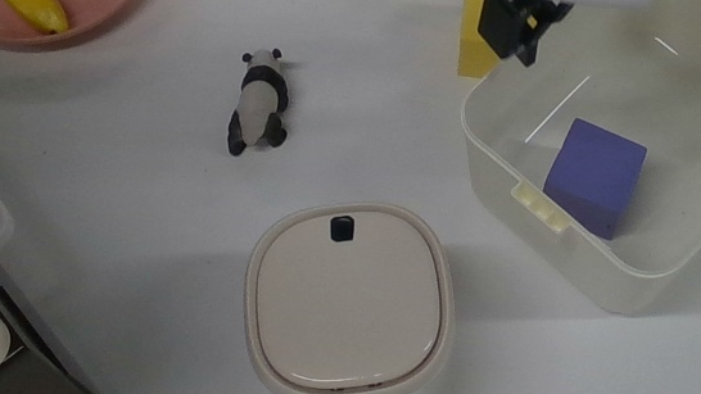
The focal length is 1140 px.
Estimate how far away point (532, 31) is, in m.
0.730
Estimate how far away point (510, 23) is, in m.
0.693
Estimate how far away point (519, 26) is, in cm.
70.3
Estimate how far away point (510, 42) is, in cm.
71.9
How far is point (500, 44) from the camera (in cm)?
72.2
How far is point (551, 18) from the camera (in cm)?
71.9
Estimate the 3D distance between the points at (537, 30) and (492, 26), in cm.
2.9
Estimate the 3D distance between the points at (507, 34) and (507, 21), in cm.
1.1
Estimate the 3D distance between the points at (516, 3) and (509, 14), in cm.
1.0
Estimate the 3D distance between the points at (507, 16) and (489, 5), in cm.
1.9
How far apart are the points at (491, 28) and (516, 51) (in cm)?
3.6
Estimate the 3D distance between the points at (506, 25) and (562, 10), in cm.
4.1
